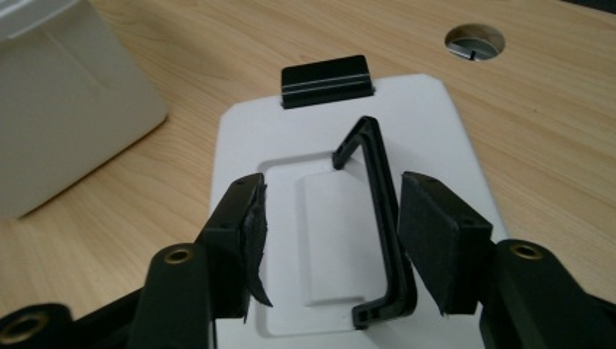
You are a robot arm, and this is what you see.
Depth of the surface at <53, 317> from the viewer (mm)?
Looks like 56mm.

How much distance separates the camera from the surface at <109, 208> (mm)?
It's about 252mm away.

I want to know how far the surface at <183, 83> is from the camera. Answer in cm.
The depth is 31.3cm.

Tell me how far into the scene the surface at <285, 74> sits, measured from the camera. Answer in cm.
24.1cm or so.

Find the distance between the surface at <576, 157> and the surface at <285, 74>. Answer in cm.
Straight line: 21.1cm.

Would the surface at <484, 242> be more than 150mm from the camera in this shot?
No.

